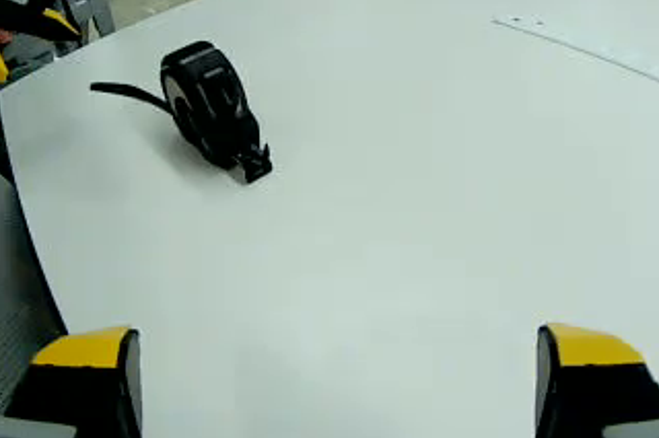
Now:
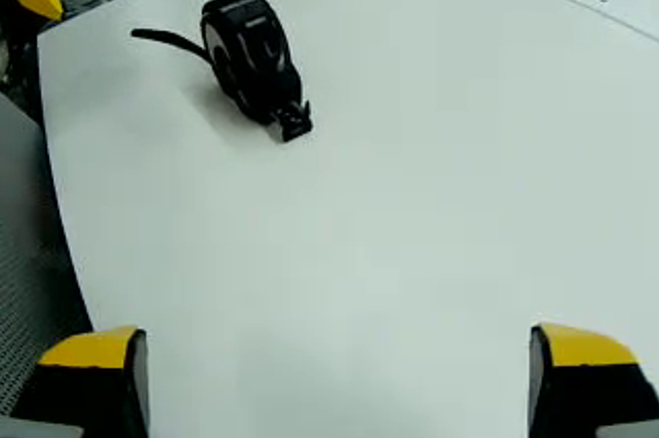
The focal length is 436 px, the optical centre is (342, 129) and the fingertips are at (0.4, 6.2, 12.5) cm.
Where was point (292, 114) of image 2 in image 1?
[253, 157]
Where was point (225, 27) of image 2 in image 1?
[185, 79]
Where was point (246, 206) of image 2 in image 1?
[217, 245]
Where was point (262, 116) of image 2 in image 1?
[224, 160]
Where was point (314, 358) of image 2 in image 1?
[295, 379]
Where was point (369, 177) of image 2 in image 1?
[330, 210]
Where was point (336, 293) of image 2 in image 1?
[310, 317]
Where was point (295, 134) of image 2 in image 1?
[257, 176]
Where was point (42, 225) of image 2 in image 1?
[24, 279]
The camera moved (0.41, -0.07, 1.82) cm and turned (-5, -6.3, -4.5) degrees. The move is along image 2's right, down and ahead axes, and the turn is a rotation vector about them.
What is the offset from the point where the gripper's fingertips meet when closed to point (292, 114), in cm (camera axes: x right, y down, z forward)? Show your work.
Match in image 1: (253, 157)
Lens distortion: too large to triangulate
Depth by eye ≈ 30.5 cm
Right of the camera = (x − centre x) × depth / focal length = (292 − 342) × 30.5 / 436 = -3.5 cm
Down from the camera = (y − centre y) × depth / focal length = (114 − 129) × 30.5 / 436 = -1.0 cm
From the fingertips = (right, down, depth) − fingertips = (-3.5, -1.0, 30.5) − (0.4, 6.2, 12.5) = (-3.9, -7.2, 18.0) cm
Between the fingers? no
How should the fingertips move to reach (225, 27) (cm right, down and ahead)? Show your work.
Match in image 1: (185, 79)
Lens distortion: too large to triangulate
Depth by eye ≈ 28.8 cm
Right of the camera ≈ -8.1 cm
Down from the camera ≈ -7.0 cm
From the fingertips = (right, down, depth) − fingertips = (-8.1, -7.0, 28.8) − (0.4, 6.2, 12.5) = (-8.5, -13.2, 16.3) cm
Between the fingers? no
